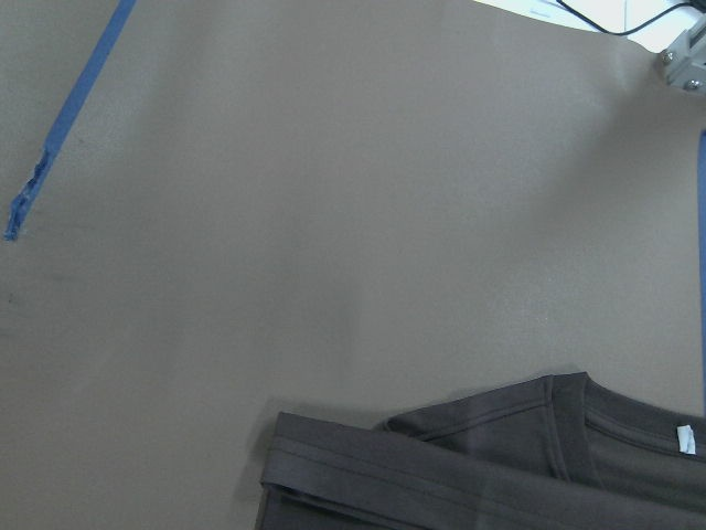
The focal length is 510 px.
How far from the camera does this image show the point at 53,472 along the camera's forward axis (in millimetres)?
236

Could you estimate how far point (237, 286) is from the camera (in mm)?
278

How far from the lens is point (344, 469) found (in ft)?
0.82

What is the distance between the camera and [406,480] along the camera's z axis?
9.98 inches

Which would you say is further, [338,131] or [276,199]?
[338,131]

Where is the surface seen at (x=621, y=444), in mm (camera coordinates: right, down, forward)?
(144, 95, 276)

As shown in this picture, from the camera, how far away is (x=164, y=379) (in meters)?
0.26

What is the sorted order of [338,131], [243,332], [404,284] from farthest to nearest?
[338,131] → [404,284] → [243,332]

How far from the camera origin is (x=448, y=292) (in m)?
0.29

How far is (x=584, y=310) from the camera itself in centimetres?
30.2

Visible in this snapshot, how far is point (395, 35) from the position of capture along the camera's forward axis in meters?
0.35

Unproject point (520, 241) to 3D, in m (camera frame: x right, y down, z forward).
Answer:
(0.101, -0.016, 0.312)

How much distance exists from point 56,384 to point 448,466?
19.6cm

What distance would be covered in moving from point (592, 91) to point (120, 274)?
1.085ft

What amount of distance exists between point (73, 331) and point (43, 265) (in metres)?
0.04

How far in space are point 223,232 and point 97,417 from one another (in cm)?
11.2

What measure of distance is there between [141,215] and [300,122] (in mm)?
110

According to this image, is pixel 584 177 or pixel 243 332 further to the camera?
pixel 584 177

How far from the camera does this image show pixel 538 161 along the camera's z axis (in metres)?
0.33

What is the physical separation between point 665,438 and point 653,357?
0.149 ft

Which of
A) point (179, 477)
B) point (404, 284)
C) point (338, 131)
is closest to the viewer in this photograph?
point (179, 477)

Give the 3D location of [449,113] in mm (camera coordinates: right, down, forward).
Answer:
(63, -102, 337)

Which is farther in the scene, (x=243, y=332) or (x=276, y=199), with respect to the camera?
(x=276, y=199)
